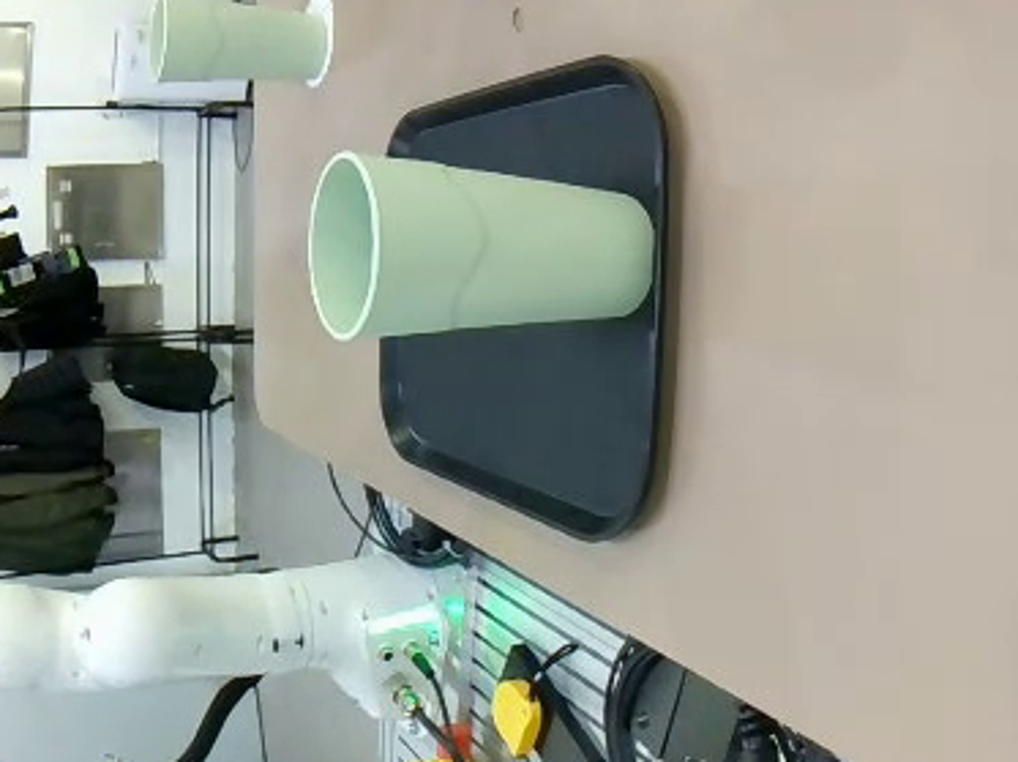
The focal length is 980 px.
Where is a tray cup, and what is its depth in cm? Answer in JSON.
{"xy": [484, 247], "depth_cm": 42.5}
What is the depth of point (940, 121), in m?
0.31
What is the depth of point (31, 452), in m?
3.82
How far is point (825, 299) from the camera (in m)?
0.38
